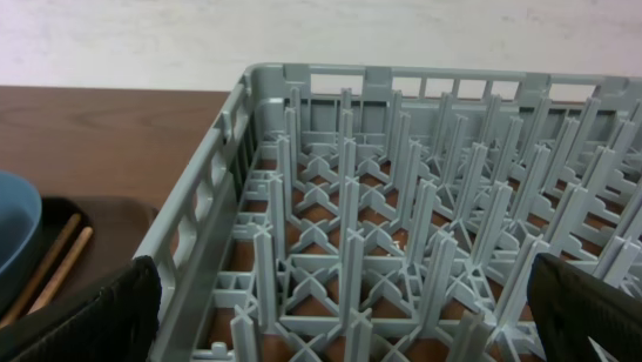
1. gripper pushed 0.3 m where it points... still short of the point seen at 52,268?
no
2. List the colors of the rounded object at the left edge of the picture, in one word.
Blue
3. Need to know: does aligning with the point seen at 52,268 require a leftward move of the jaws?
yes
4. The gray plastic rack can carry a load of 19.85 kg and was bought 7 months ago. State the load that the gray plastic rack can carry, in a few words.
19.85 kg
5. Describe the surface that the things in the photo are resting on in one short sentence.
They are resting on a brown wooden surface.
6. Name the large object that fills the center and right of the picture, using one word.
Rack
